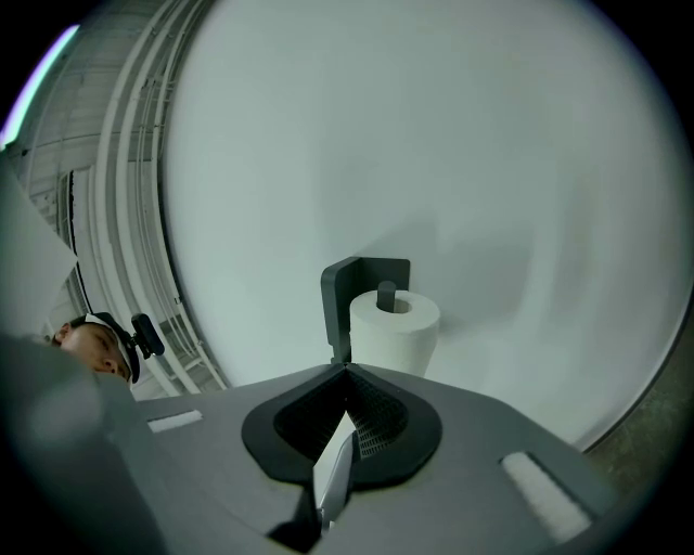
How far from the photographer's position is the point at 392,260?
23.2 centimetres

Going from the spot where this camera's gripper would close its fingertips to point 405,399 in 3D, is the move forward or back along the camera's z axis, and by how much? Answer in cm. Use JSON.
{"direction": "back", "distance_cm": 4.8}

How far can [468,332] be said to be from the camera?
0.224m

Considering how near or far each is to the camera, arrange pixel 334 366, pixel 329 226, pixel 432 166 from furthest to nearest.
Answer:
pixel 329 226 > pixel 432 166 > pixel 334 366

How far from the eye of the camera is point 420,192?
18.9cm

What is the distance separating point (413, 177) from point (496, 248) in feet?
0.476

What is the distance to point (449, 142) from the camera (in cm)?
15.2

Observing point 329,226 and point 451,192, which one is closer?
point 451,192

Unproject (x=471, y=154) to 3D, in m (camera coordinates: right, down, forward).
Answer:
(0.153, -0.153, 0.147)

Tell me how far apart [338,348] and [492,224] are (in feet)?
0.902

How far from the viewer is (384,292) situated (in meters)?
0.172

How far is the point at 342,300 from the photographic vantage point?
21.6 centimetres

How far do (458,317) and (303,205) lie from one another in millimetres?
308

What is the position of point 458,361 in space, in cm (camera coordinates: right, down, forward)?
(20.1, 15.5, 24.7)

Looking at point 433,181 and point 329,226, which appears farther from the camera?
point 329,226

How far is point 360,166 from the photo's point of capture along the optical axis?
0.665ft

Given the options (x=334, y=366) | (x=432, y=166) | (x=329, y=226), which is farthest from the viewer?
(x=329, y=226)

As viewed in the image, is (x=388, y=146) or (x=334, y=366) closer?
(x=334, y=366)

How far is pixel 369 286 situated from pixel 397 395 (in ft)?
0.643

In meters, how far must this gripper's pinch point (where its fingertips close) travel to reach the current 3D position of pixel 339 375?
0.018

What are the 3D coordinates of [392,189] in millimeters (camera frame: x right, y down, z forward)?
(58, -118, 200)

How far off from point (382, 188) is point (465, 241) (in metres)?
0.133

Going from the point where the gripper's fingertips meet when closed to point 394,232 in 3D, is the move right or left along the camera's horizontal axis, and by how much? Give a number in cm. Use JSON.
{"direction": "right", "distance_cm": 7.1}

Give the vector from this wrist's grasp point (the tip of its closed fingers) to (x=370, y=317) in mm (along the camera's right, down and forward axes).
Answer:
(29, -13, 52)

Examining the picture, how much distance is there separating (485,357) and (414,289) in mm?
186

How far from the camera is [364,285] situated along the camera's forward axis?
257 millimetres

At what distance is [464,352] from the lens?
237 millimetres
